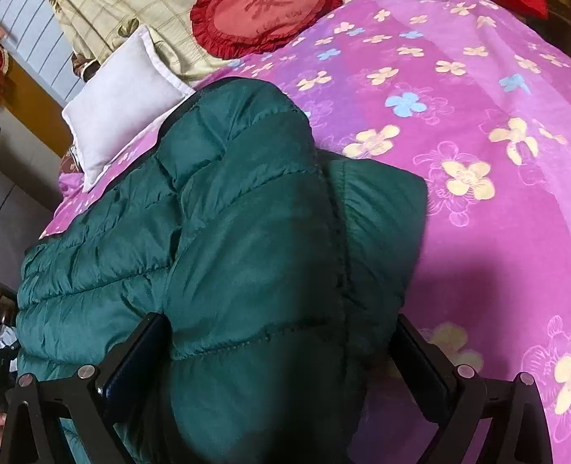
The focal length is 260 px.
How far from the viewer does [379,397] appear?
95mm

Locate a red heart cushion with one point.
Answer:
[267, 6]

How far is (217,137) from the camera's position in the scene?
0.378 feet

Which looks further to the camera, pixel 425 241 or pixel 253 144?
pixel 425 241

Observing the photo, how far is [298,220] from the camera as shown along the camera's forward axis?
0.252 ft

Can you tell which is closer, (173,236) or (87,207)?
(173,236)

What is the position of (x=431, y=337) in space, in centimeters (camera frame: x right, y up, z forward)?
(6.9, -4.9, 9.9)

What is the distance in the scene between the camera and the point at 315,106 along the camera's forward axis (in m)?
0.244

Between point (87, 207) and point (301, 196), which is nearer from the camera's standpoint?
point (301, 196)

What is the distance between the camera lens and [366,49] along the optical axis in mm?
281

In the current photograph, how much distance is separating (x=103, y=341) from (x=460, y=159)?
243mm

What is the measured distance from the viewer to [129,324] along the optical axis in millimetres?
103

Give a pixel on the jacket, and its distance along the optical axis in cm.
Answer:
[229, 239], 8.3 cm

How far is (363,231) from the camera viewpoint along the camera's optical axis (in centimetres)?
10.0

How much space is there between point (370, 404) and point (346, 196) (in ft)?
0.316

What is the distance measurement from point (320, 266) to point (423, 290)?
7.5 cm

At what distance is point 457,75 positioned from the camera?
0.592ft

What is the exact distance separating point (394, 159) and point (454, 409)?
154mm

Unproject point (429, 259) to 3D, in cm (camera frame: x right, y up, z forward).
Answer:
(7.6, -1.4, 11.9)
